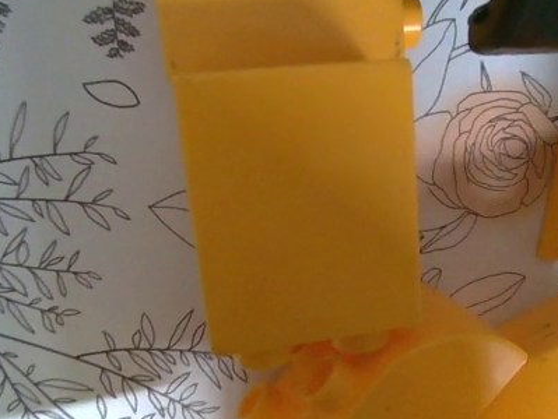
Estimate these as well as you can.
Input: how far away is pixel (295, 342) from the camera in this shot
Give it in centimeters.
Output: Estimated at 8.2 centimeters.
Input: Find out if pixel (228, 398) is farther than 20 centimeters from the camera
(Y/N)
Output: N
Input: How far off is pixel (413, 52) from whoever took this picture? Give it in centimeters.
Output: 10.5 centimeters or so.
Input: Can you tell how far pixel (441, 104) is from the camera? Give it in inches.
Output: About 4.2 inches from the camera.
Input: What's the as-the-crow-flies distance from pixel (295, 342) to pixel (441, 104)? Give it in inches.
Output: Estimated: 2.2 inches.
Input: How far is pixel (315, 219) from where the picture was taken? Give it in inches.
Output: The depth is 3.1 inches.
